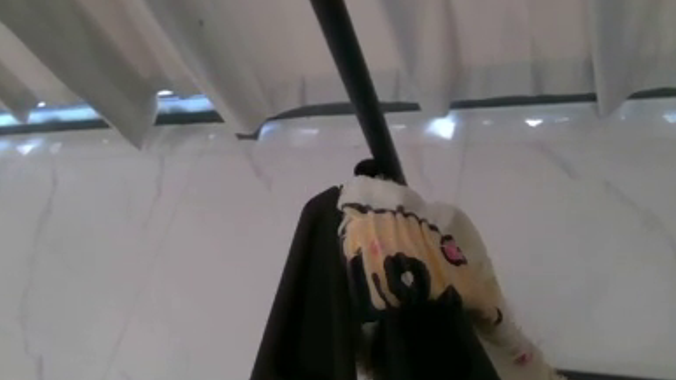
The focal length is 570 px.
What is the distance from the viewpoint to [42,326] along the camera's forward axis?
150.1 cm

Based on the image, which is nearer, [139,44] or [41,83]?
[139,44]

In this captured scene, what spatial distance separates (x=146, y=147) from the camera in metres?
1.787

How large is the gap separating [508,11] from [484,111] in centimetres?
26.4

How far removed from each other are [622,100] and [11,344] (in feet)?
5.502

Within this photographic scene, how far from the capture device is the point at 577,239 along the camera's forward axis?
1.196 meters

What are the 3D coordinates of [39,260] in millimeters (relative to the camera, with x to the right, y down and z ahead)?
(-906, 213, 1655)

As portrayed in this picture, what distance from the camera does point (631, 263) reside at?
113.2cm

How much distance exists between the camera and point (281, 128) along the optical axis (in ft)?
5.387

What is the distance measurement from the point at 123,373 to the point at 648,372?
1.129 m

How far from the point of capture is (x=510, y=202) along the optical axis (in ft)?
4.243

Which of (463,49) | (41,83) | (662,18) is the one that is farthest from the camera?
(41,83)

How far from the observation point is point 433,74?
139.1 cm

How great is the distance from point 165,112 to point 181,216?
39.8cm

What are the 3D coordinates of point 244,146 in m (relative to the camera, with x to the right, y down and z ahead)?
(-0.274, -0.125, 1.657)

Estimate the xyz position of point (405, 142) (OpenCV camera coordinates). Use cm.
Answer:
(17.1, -11.8, 147.2)

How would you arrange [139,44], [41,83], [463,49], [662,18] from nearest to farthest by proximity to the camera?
[662,18], [463,49], [139,44], [41,83]

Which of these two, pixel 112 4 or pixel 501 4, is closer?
pixel 501 4

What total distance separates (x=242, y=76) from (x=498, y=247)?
804 millimetres

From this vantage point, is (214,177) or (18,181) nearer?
(214,177)

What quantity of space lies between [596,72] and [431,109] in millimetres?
378

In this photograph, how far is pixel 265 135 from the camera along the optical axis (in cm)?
165.0

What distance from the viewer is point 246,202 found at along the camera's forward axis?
1.532 m
